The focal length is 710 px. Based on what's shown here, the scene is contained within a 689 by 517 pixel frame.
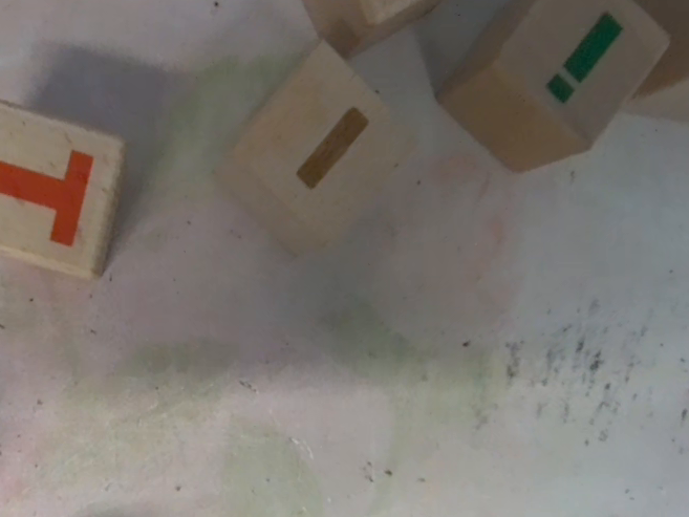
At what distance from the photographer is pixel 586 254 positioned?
21.2 centimetres

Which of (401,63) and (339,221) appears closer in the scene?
(339,221)

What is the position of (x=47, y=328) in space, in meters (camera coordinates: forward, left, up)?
(0.166, 0.074, -0.016)

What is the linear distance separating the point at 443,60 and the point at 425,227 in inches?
1.56

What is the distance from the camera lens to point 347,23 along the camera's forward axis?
0.175m

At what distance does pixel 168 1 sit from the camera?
0.179 metres

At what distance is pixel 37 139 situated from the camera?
0.141 m

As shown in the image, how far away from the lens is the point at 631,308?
0.216 m

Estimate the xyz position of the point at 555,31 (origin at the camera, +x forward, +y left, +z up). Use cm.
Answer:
(17.6, -4.2, 4.4)

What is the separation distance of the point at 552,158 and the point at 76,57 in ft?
0.384

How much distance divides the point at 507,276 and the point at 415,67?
5.6 cm

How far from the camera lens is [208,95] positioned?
0.595 feet

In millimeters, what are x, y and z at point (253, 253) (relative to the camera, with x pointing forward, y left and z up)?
(184, 24, 1)

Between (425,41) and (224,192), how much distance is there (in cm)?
6.3

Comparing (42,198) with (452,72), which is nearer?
(42,198)

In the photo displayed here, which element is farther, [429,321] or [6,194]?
[429,321]

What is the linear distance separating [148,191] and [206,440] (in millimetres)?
62

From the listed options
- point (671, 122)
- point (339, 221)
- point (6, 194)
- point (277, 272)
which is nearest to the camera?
point (6, 194)

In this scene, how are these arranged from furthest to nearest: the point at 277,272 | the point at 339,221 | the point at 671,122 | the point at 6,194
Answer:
1. the point at 671,122
2. the point at 277,272
3. the point at 339,221
4. the point at 6,194

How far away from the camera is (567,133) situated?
17.8cm

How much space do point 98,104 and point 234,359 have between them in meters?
0.070

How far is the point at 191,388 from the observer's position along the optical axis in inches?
6.98

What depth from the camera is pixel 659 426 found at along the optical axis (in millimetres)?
217
